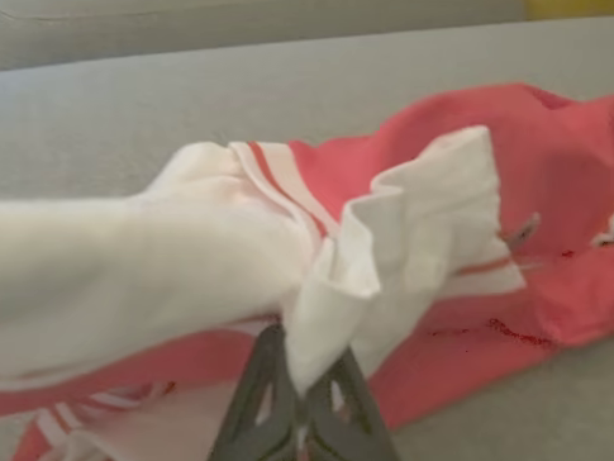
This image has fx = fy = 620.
The surface at (537, 294): less than 16 inches from camera?
=> yes
Estimate depth: the surface at (577, 3). Measure in inches. No need to be exact. Spell it out.
=> twenty-seven inches
is the surface at (53, 55) nearer to camera compared to the surface at (390, 61)
=> no
Tell me how far into the scene the surface at (150, 171) sits, measured from the camera. Measure in inches. No need to be exact. Spell it out.
=> eleven inches
At what distance from the camera does the surface at (469, 195) appear? Measure in inches. No need to be exact. Spell it out.
=> six inches
